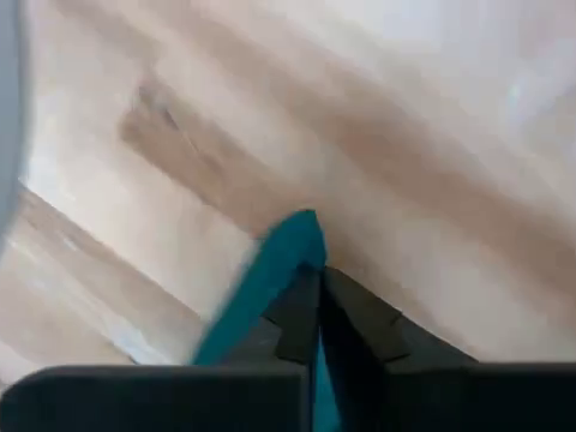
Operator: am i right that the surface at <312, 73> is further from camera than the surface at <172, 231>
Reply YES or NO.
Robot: NO
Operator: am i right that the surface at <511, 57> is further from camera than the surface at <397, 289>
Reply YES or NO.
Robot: NO
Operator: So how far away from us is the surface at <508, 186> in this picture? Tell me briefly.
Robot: It's roughly 13.5 cm from the lens.
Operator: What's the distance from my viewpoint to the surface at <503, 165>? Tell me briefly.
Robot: Depth: 13.3 cm.
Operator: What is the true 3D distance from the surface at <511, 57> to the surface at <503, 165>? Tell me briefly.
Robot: Just about 3.5 cm.
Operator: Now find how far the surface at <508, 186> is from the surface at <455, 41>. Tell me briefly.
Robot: 5.2 cm or so.
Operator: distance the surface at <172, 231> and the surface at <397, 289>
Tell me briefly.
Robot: I'd say 9.7 cm.
